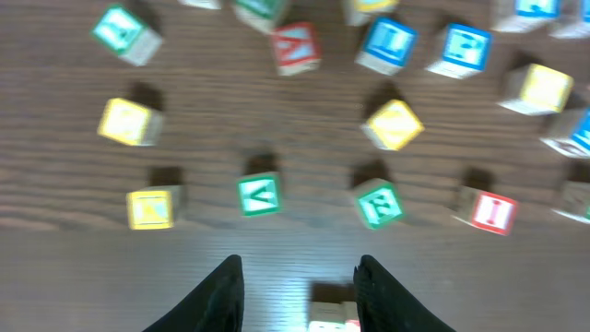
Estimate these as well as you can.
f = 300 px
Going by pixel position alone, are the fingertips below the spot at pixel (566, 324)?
Nope.
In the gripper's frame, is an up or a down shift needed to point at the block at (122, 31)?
up
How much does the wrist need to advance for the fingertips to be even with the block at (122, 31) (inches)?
6.9
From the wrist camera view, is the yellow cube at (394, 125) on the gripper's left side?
Nope.
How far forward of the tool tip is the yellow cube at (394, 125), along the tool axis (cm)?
15.3
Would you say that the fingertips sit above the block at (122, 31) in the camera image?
Nope.
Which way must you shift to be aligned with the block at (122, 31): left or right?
left
